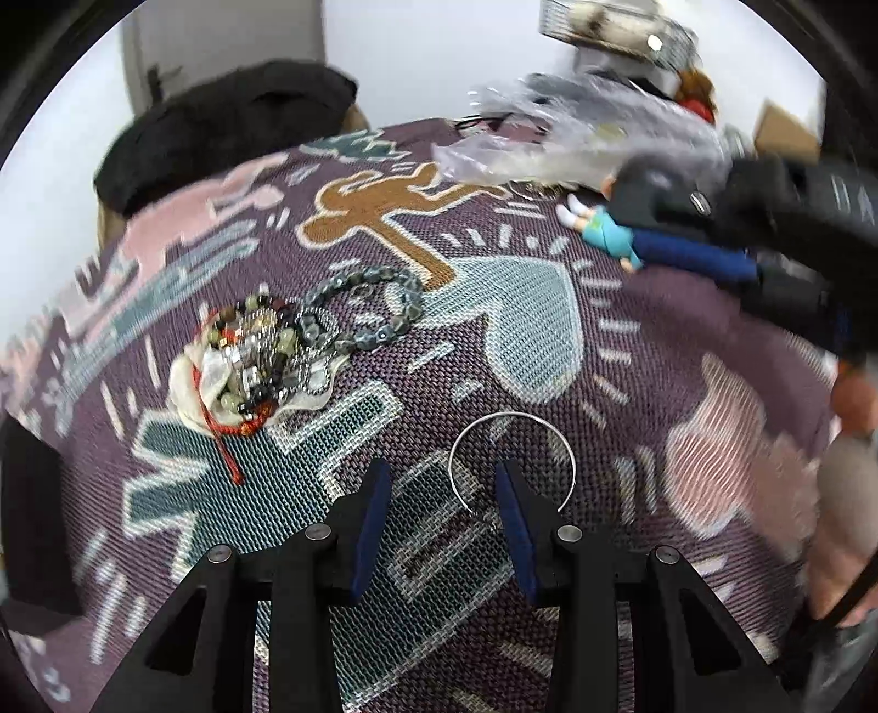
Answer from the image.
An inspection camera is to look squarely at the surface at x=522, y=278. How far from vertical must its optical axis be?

0°

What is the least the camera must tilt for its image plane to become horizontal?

37°

